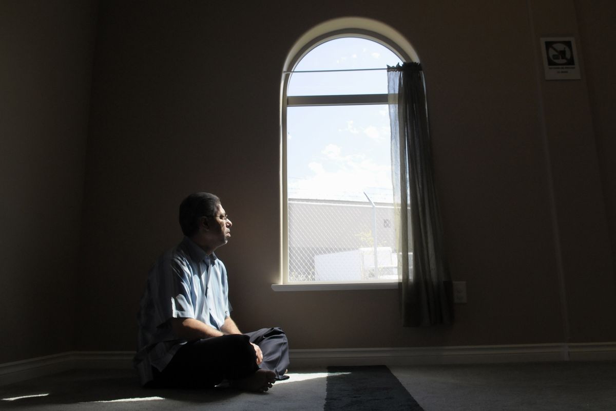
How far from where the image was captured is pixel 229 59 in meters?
3.23

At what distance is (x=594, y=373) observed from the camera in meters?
2.32

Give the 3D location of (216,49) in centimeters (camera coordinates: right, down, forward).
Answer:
(-63, -109, 324)

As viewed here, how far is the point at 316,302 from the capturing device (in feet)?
9.59

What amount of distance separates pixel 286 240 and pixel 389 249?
70 cm

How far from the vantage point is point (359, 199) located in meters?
3.25

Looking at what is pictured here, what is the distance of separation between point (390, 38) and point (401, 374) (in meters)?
2.30

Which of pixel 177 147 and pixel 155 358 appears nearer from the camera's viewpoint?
pixel 155 358

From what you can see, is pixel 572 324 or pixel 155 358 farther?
pixel 572 324

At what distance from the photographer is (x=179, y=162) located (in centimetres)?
311

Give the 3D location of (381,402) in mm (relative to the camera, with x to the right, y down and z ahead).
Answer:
(282, 752, 1787)

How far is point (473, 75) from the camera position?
316cm

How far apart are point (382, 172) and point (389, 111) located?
16.5 inches

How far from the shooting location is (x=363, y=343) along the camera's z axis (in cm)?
288

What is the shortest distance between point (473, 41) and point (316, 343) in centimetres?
228

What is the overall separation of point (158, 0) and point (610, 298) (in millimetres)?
3579

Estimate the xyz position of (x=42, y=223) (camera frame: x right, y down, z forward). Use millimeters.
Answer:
(-1522, 104, 2674)

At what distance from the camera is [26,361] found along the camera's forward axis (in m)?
2.50

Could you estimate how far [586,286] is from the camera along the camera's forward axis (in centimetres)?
286

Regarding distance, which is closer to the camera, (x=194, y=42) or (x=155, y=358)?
(x=155, y=358)

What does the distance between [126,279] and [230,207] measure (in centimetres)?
80
